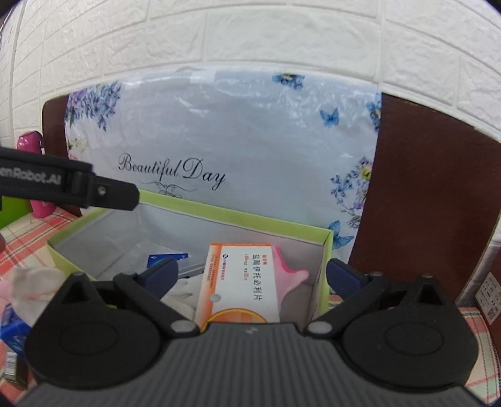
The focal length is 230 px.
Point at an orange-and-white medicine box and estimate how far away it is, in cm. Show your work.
Position in the image: (239, 287)
Edge pixels: (201, 287), (275, 279)
Size in the image = sqrt((275 - 201)^2 + (287 - 279)^2) = 74 px
True size ≈ 6.5 cm
Depth = focal length * true size / size in the image = 230 * 6.5 / 74 = 20.2 cm
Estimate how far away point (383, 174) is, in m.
0.205
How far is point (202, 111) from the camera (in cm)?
23.5
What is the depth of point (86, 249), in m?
0.229
